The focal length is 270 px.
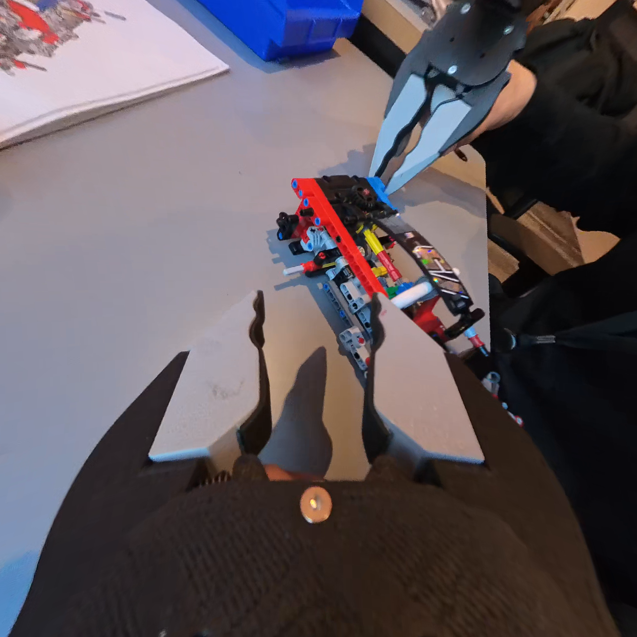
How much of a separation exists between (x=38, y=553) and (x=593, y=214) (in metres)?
0.60

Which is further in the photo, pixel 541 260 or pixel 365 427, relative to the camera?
pixel 541 260

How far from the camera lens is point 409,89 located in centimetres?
25.3

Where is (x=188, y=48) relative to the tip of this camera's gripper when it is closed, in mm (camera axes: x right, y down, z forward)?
(-127, -250, 110)

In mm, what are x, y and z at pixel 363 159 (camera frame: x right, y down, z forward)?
(55, -195, 327)

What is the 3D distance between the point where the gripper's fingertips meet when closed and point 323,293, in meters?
0.06

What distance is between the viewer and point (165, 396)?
0.247 feet

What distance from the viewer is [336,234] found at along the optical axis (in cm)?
18.0

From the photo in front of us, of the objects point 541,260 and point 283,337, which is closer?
point 283,337

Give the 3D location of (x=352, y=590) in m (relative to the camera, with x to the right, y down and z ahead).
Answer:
(0.005, 0.041, 0.040)

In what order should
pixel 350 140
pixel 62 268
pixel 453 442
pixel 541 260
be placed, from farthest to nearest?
pixel 541 260 → pixel 350 140 → pixel 62 268 → pixel 453 442

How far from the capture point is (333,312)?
0.683 feet

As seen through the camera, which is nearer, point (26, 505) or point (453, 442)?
point (453, 442)

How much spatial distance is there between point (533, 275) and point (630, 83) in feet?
2.83

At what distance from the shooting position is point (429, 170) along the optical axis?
0.40 m

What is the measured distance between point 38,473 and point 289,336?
12.9 cm

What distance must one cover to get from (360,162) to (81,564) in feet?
1.21

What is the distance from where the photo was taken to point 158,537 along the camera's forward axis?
46 millimetres

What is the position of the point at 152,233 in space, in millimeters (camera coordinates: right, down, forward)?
(-106, -54, 170)

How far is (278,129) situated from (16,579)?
0.34 meters

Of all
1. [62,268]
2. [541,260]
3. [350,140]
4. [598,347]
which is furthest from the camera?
[541,260]

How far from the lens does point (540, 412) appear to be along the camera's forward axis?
0.27 metres

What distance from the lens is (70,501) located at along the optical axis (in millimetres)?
54

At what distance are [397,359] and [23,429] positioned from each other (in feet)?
0.50

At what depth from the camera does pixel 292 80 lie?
0.33 m

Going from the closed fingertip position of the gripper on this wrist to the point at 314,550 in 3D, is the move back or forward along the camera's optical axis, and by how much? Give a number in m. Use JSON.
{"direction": "back", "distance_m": 0.108}

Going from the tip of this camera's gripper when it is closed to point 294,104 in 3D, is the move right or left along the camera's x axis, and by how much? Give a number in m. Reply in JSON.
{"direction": "left", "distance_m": 0.028}
